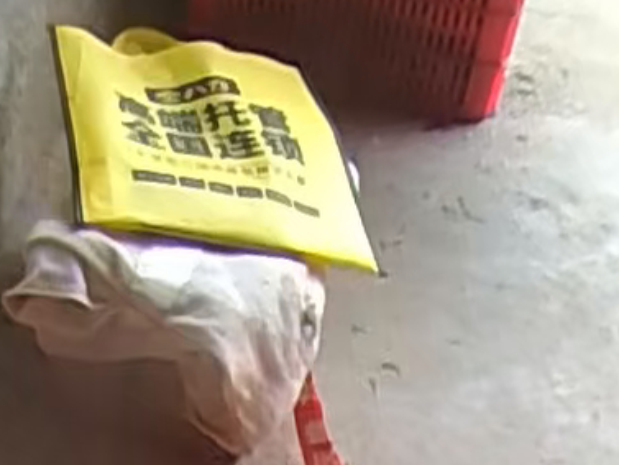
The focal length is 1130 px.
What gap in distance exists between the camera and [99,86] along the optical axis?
1.112 m

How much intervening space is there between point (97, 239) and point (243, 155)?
227mm

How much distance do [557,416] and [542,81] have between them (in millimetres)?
905

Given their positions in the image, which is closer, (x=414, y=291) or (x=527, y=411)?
(x=527, y=411)

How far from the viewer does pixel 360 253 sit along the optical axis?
1.105 meters

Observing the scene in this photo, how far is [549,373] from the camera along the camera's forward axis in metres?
1.268

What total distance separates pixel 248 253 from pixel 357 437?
0.222m

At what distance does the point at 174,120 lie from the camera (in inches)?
45.63

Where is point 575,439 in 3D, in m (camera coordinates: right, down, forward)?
(0.273, 0.213, 1.188)

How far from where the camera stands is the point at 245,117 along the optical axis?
47.57 inches

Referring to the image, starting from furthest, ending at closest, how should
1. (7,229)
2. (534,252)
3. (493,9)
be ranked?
(493,9)
(534,252)
(7,229)

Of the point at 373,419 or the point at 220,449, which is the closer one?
the point at 220,449

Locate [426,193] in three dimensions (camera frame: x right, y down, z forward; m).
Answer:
(0.156, -0.053, 1.541)

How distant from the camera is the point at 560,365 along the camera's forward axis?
50.42 inches

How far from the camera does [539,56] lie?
6.679 feet

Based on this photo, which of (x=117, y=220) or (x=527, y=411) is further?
(x=527, y=411)

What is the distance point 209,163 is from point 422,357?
0.333 m

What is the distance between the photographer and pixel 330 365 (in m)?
1.215

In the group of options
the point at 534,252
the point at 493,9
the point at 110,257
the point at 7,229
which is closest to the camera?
the point at 110,257

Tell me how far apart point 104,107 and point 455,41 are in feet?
2.597

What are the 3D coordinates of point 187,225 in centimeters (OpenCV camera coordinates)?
(-11.6, -0.6, 107.0)

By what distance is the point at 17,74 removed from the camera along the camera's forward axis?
1218mm

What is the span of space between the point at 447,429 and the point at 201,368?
0.304 meters
